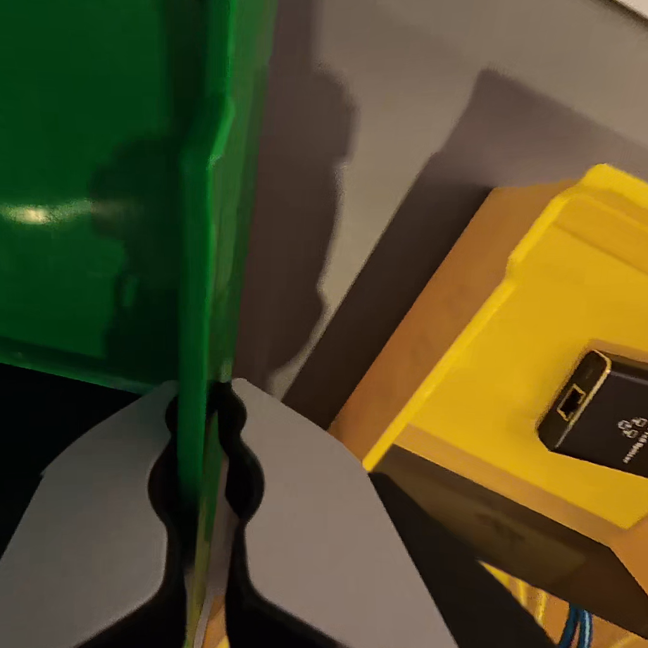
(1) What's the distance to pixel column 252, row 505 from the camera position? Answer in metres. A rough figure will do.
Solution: 0.09 metres
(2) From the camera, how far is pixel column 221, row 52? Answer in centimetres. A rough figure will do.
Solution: 9 centimetres
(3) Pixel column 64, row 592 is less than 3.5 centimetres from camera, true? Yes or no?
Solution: No
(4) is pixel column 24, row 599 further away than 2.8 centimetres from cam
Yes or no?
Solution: Yes
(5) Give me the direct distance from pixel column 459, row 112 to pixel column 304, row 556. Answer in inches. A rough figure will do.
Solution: 9 inches
